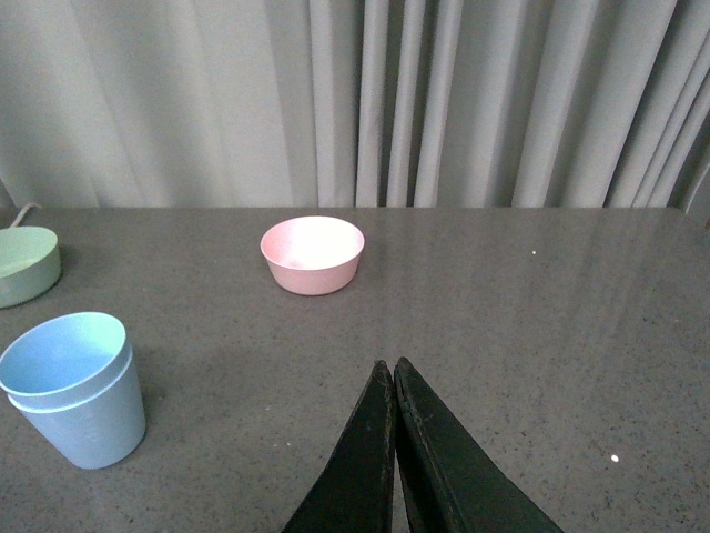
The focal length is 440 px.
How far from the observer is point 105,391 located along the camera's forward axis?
29.5 centimetres

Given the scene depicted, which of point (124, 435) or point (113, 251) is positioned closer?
point (124, 435)

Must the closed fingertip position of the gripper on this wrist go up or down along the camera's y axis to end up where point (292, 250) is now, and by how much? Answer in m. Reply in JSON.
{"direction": "up", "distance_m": 0.050}

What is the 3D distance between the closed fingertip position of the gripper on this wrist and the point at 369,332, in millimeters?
354

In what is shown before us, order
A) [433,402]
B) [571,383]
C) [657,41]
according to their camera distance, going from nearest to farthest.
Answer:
[433,402], [571,383], [657,41]

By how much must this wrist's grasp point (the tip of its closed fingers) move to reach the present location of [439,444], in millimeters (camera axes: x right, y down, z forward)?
(6, 5, -29)

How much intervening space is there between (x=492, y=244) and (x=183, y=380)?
0.422 metres

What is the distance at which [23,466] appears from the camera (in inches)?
12.87

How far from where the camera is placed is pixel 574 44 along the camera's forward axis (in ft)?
1.806

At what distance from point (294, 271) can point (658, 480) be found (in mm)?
358

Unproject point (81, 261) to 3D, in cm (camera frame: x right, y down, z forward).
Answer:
(-35.4, -1.3, 56.6)

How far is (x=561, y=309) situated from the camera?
48.5cm

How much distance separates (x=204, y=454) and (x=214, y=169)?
466 millimetres

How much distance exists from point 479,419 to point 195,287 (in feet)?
1.133

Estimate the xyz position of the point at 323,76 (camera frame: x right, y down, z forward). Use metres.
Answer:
(-0.042, -0.255, 0.573)

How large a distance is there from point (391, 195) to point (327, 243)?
0.171 metres

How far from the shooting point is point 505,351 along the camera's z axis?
0.429 meters

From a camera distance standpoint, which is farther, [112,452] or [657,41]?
[657,41]

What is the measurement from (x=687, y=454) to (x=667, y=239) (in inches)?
15.16

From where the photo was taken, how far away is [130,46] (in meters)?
0.574

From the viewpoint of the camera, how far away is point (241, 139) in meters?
0.643

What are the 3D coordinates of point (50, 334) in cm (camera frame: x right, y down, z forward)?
(-22.3, 4.6, 32.1)

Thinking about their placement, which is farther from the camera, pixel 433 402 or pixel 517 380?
pixel 517 380

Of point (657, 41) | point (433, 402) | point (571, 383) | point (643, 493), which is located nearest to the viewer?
point (433, 402)

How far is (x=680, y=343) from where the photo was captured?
439 mm

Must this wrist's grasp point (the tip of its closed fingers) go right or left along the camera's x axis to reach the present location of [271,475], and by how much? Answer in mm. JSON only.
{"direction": "left", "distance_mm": 69}

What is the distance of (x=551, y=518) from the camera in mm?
295
